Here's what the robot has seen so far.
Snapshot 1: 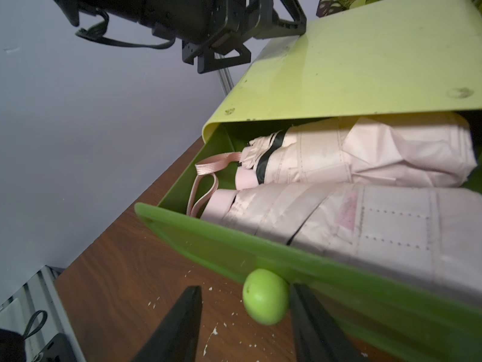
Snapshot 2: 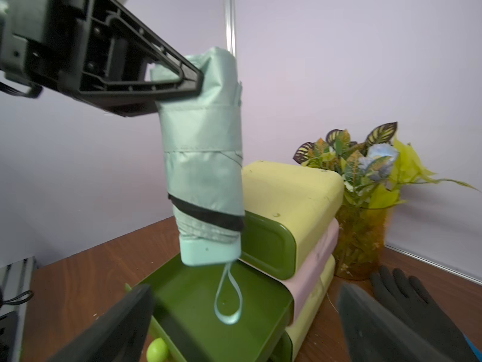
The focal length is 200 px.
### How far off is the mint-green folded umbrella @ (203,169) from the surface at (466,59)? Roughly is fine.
I get 54 centimetres.

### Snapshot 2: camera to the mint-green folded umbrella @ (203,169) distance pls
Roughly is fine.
15 centimetres.

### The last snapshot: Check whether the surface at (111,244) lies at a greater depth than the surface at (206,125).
yep

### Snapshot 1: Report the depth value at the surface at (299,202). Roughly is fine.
I'd estimate 12 centimetres.

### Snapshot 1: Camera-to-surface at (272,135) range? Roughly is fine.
Close to 18 centimetres.

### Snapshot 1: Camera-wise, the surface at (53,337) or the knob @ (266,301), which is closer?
The knob @ (266,301), I think.

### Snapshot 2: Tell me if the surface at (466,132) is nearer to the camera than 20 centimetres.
nope

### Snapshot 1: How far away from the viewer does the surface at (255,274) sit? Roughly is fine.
Depth: 11 centimetres.

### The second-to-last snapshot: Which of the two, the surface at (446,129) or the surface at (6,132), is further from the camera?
The surface at (6,132) sits farther back.

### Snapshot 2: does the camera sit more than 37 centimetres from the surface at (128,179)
yep

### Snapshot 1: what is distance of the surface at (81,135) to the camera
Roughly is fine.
46 centimetres from the camera.

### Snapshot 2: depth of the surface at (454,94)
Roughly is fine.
40 centimetres.

